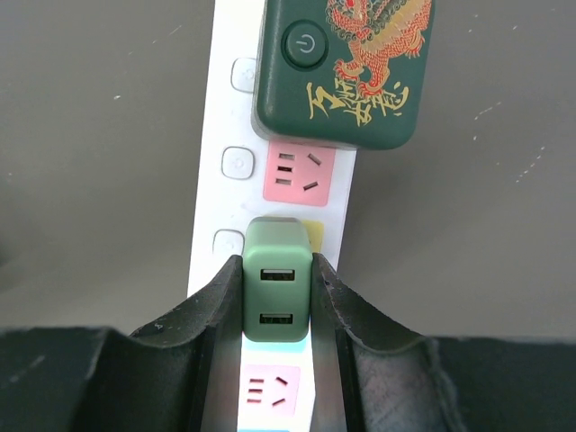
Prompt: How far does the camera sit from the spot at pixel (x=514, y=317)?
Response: 24.4 centimeters

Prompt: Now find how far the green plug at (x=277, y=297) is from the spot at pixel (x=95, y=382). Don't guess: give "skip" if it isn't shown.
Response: 7.0 centimeters

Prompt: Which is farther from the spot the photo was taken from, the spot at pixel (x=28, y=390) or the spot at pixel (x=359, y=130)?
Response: The spot at pixel (x=359, y=130)

